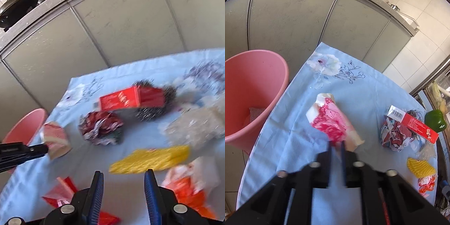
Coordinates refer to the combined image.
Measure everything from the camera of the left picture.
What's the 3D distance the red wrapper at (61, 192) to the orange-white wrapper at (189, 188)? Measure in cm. Somewhere around 15.7 cm.
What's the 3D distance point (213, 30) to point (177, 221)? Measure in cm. Somewhere around 102.3 cm.
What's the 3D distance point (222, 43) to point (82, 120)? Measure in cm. Somewhere around 97.1 cm.
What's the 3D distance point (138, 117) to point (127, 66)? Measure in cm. Somewhere around 16.6 cm.
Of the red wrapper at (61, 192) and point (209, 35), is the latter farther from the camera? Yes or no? yes
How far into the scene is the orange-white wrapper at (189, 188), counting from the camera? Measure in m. Around 0.127 m.
